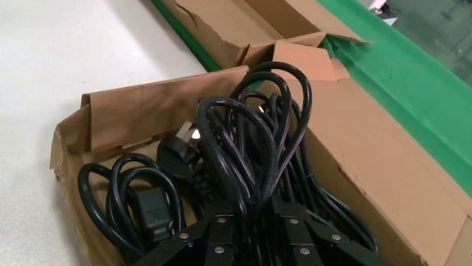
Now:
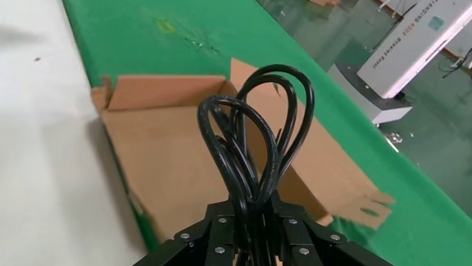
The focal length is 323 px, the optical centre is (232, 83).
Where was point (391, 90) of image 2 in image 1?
[376, 2]
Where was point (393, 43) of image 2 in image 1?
out of view
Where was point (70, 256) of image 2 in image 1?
[141, 51]
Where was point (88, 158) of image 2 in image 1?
[134, 2]
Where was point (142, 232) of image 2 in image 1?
[186, 44]
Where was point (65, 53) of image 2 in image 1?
out of view
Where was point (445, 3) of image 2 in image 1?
out of view
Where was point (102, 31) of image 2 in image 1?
out of view
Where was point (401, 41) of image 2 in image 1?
out of view
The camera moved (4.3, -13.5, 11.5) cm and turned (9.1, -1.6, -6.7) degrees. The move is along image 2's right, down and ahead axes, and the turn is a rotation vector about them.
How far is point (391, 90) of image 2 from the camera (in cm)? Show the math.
Match in image 1: (376, 2)
Lens distortion: small
Corrected for the turn = (376, 2) rotated by (-9.1, 1.6, 6.7) degrees = (389, 72)
Disparity in y = 72 - 90 = -18 px
Pixels from centre = 72 - 83 = -11 px
Depth = (focal length · move down - pixels from centre · move ahead) / disparity = (323 · (-13.5) - (-11) · 11.5) / (-18) = (-4360.5 - (-126.5)) / (-18) = -4234 / (-18) = 235.2 cm
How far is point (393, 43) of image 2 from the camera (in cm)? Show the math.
Match in image 1: out of view, so can't triangulate
Depth ≈ 224.1 cm
